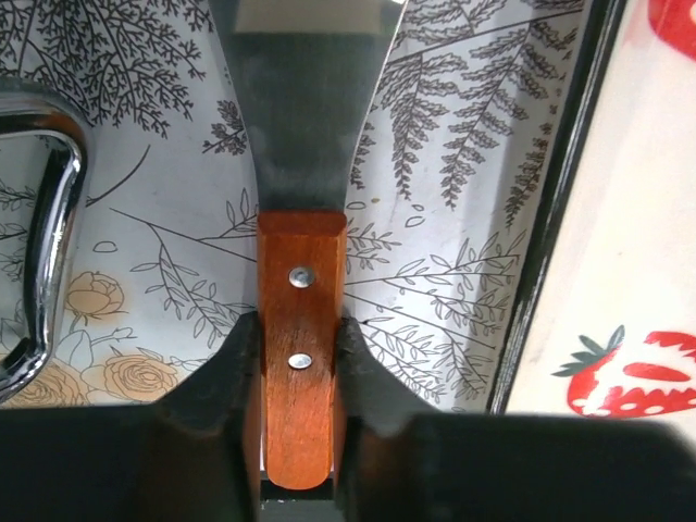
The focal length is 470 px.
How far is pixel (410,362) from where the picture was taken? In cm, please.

approximately 16.4 centimetres

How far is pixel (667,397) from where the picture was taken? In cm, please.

approximately 17.8 centimetres

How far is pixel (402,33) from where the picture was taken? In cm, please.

approximately 10.0 centimetres

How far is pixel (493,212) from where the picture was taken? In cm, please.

approximately 12.9 centimetres

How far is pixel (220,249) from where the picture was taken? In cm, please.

approximately 13.0 centimetres

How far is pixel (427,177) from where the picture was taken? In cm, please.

approximately 12.2 centimetres

